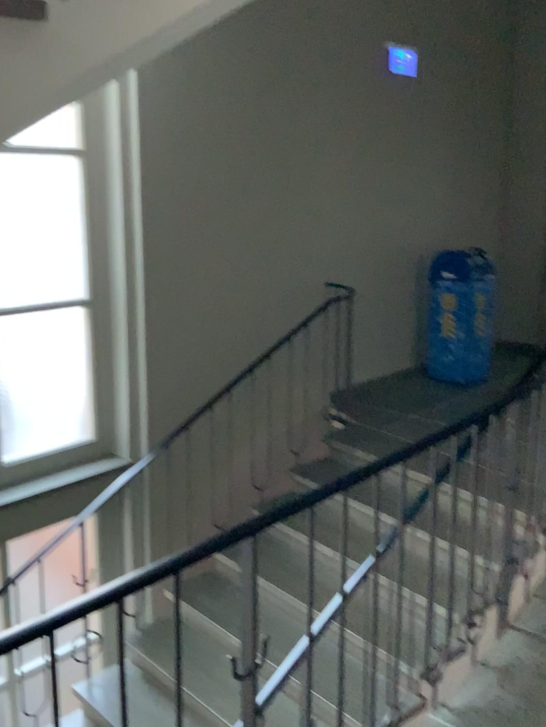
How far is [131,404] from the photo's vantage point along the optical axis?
15.8 feet

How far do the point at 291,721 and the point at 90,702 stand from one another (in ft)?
4.27

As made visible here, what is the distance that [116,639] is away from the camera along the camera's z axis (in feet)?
14.6

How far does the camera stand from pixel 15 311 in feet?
13.9

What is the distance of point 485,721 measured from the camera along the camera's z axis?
8.27ft

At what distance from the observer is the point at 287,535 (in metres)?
4.72

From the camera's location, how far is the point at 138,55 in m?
2.23

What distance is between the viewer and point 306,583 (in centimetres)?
435

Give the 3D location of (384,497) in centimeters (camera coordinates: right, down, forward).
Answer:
(65, 78, 465)

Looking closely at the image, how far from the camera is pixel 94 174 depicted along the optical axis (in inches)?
176

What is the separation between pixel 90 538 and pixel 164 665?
849 mm

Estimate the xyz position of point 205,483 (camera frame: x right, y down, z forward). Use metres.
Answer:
(-0.41, 0.74, 4.93)

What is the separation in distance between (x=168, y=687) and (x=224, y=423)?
1.50m

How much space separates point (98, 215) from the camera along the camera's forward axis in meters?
4.53

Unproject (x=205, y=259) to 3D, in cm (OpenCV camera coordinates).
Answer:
(-41, -64, 487)
